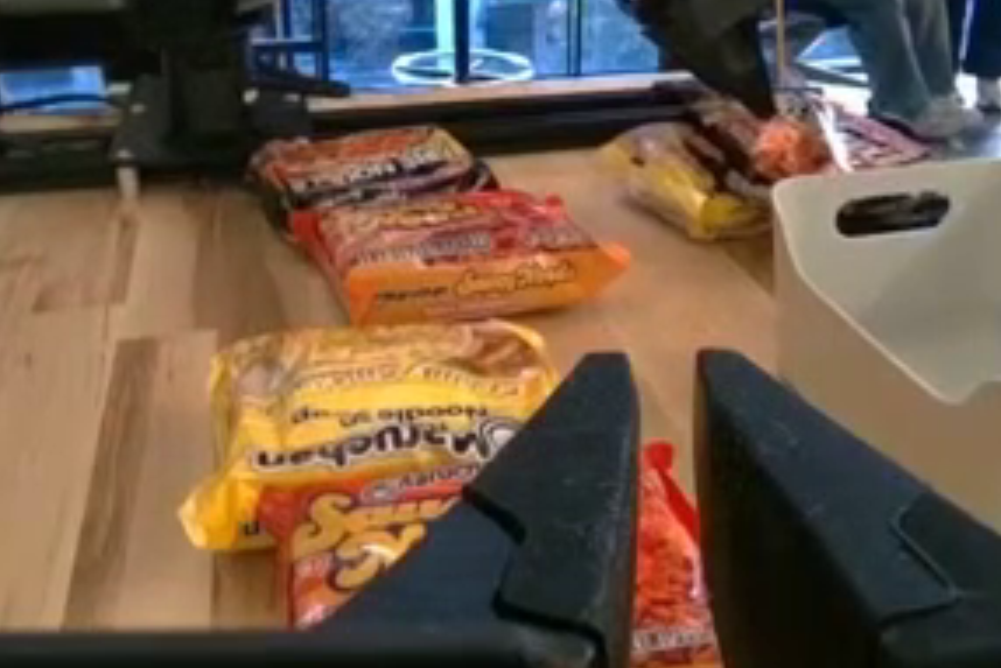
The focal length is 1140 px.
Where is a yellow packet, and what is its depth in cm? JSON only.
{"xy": [362, 403], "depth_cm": 38.4}
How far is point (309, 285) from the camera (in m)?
0.581
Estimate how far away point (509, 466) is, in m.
0.079
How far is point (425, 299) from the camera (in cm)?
51.6
